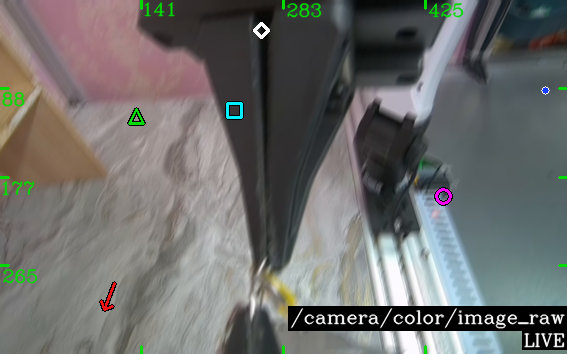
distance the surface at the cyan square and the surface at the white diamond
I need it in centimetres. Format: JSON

{"result_cm": 2.4}

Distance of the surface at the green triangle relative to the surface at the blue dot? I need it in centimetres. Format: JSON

{"result_cm": 89.1}

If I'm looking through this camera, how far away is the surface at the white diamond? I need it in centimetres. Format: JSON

{"result_cm": 8.5}

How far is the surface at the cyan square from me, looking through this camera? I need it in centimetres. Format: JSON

{"result_cm": 9.0}

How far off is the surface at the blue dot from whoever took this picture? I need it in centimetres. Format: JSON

{"result_cm": 63.5}

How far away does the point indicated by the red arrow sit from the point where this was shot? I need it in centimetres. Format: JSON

{"result_cm": 41.7}

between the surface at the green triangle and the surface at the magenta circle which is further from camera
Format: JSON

{"result": "surface at the green triangle"}

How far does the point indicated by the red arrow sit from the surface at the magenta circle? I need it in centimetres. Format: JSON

{"result_cm": 55.2}

